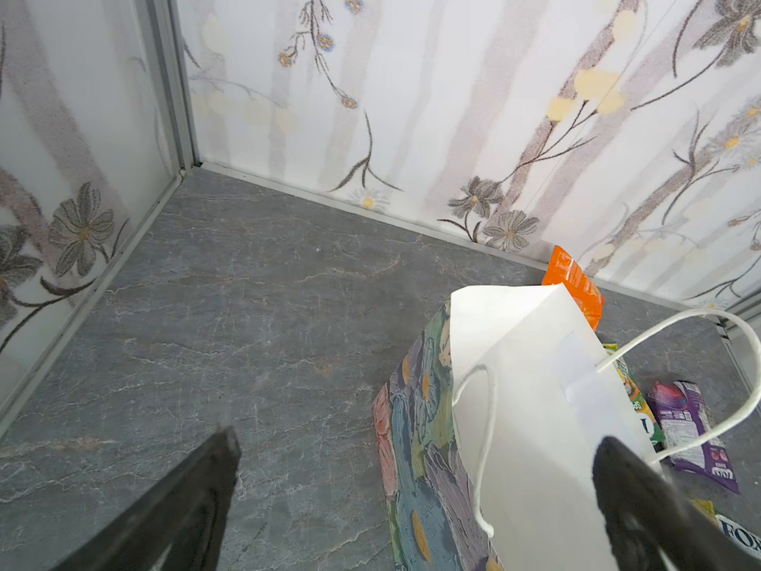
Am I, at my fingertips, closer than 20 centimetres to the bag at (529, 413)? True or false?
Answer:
false
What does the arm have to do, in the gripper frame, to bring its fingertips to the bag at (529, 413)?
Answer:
right: 10.6 centimetres, down: 18.2 centimetres and forward: 16.1 centimetres
